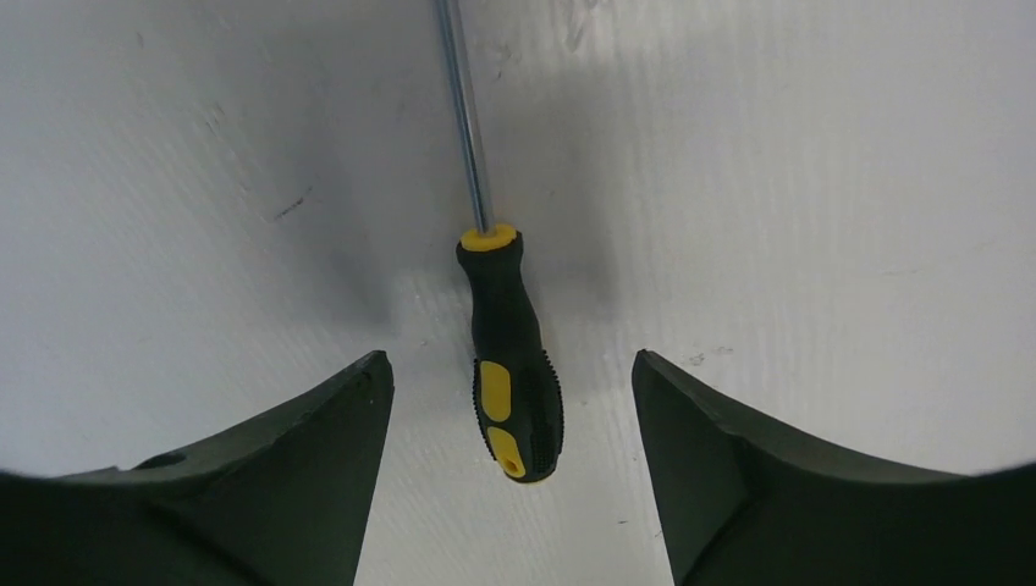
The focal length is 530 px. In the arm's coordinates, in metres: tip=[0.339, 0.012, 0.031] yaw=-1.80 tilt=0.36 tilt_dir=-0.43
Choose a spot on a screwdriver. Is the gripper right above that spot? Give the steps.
Screwdriver: pixel (519, 414)
Spot straight below the gripper: (514, 360)
Error right in the picture ≈ 0.001 m
Error up in the picture ≈ -0.012 m
Picture right, in the arm's axes = (cos(yaw), sin(yaw)) = (cos(-1.80), sin(-1.80)) = (-0.227, -0.974)
Picture up, in the arm's axes = (-sin(yaw), cos(yaw)) = (0.974, -0.227)
Move = error right × picture right + error up × picture up = 0.001 × (-0.227, -0.974) + (-0.012) × (0.974, -0.227) = (-0.012, 0.002) m
New position = tip + move = (0.339, 0.012) + (-0.012, 0.002) = (0.327, 0.014) m
Length of the move = √((-0.012)² + 0.002²) = 0.012 m
Lined up (within 0.02 m)? 0.012 < 0.02, so yes
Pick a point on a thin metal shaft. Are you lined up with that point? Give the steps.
Thin metal shaft: pixel (451, 27)
Spot straight below the gripper: (514, 360)
Error right in the picture ≈ -0.012 m
Error up in the picture ≈ 0.083 m
Picture right, in the arm's axes = (cos(yaw), sin(yaw)) = (cos(-1.80), sin(-1.80)) = (-0.227, -0.974)
Picture up, in the arm's axes = (-sin(yaw), cos(yaw)) = (0.974, -0.227)
Move = error right × picture right + error up × picture up = -0.012 × (-0.227, -0.974) + 0.083 × (0.974, -0.227) = (0.084, -0.007) m
New position = tip + move = (0.339, 0.012) + (0.084, -0.007) = (0.423, 0.005) m
Length of the move = √(0.084² + (-0.007)²) = 0.084 m
Lined up (within 0.02 m)? 0.084 ≥ 0.02, so no
